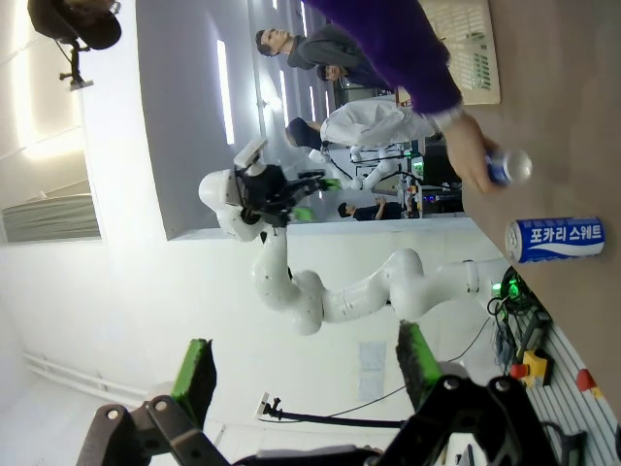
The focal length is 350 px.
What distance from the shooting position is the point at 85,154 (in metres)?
2.134

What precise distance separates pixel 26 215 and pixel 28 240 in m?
0.260

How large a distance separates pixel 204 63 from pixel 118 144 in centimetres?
120.7

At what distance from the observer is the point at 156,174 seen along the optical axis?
2.141 meters

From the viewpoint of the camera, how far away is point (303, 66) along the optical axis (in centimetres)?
197.5

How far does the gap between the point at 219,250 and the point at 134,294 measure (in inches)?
35.85

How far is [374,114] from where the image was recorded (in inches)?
73.49

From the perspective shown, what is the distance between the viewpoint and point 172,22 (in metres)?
2.189

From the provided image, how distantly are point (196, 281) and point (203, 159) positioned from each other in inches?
42.30

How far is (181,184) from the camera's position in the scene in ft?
8.075

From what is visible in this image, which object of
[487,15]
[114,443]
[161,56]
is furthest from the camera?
[161,56]

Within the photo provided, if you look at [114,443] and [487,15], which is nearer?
[114,443]

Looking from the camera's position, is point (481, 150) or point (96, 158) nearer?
point (481, 150)

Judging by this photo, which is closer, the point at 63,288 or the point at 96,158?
the point at 96,158

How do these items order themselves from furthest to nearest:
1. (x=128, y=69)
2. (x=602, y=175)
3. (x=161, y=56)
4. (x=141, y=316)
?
(x=141, y=316) → (x=161, y=56) → (x=128, y=69) → (x=602, y=175)

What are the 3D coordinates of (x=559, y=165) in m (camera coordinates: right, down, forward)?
(0.384, -0.114, 0.435)

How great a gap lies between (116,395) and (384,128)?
3512 millimetres

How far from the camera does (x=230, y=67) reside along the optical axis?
3302 mm

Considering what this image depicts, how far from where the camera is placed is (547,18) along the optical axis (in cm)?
36.3

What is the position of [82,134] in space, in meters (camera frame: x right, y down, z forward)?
(-1.659, -0.765, 2.082)

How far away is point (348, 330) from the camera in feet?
7.355

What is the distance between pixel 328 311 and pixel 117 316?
2340mm

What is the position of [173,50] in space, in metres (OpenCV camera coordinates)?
(-1.053, -1.443, 2.257)
